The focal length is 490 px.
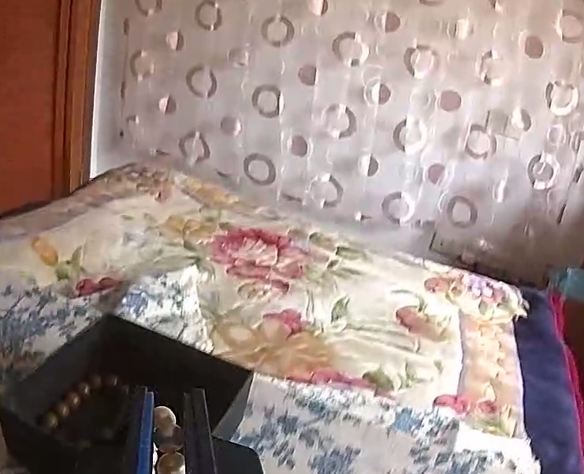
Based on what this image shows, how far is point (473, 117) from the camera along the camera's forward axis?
1953 millimetres

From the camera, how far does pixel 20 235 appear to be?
0.95 meters

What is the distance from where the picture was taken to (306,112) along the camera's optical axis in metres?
2.12

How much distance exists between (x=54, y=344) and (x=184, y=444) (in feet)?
1.16

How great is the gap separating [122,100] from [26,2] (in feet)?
4.11

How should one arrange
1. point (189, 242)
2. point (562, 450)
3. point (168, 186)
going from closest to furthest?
point (562, 450), point (189, 242), point (168, 186)

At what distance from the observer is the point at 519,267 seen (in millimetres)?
2073

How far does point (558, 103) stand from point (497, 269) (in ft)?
2.59

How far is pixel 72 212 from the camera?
117.2 centimetres

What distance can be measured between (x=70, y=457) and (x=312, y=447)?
18.8 centimetres

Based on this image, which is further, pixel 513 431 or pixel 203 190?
pixel 203 190

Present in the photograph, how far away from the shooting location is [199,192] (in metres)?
1.54

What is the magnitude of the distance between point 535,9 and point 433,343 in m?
1.55

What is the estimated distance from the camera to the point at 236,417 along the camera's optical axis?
0.32 m

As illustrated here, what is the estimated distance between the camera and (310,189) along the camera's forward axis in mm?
2236

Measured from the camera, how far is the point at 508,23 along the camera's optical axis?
5.798 feet

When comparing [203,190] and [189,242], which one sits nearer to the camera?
[189,242]

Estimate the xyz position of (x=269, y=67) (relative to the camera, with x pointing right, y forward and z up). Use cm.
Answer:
(-7.3, 208.8, 75.8)

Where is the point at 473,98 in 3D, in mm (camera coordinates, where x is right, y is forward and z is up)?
(797, 1923, 587)

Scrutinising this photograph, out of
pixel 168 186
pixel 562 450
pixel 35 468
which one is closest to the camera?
pixel 35 468

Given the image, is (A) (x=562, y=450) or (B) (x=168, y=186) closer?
(A) (x=562, y=450)

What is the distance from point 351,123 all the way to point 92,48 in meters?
1.30

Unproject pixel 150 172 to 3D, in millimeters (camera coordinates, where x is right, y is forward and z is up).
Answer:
(-451, 1525, 216)
